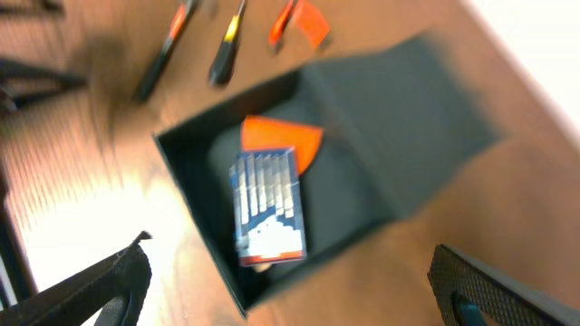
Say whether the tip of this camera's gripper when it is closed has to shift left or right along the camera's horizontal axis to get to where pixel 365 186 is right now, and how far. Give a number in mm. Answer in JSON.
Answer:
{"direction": "right", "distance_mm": 87}

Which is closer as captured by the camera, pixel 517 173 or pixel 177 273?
pixel 177 273

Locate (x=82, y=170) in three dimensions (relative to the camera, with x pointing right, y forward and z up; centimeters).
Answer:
(-25.0, 35.7, -1.1)

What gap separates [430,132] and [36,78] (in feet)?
1.488

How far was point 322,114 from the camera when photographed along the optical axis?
35.2cm

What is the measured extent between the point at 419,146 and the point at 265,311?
297 millimetres

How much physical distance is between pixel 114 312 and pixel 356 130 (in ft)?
0.942

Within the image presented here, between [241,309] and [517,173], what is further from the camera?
[517,173]

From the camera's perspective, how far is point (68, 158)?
359 mm

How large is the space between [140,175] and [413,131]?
1.218ft

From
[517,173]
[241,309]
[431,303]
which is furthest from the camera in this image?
[517,173]

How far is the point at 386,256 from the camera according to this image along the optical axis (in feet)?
1.219

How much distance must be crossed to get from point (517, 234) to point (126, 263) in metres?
0.483

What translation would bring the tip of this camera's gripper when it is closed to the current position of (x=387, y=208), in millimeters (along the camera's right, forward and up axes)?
(103, 208, -14)

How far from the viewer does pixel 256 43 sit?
425 mm

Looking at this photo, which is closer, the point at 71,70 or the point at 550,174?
the point at 71,70

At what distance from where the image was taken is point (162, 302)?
0.332m

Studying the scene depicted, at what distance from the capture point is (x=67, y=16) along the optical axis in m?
0.405

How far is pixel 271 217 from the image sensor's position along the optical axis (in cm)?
34.0

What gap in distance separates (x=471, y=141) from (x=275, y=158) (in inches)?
11.49

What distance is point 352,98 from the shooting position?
352mm

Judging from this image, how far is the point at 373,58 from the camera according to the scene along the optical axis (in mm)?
436

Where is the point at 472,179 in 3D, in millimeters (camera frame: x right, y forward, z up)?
(260, 410, -25)

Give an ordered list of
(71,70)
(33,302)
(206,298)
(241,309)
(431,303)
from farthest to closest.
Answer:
(71,70)
(431,303)
(206,298)
(241,309)
(33,302)

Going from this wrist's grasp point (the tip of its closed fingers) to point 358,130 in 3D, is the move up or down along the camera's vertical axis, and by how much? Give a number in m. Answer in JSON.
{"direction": "up", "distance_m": 0.069}

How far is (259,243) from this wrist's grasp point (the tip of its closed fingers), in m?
0.248

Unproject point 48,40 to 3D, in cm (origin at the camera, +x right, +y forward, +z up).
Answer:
(-32.2, 39.3, 16.4)
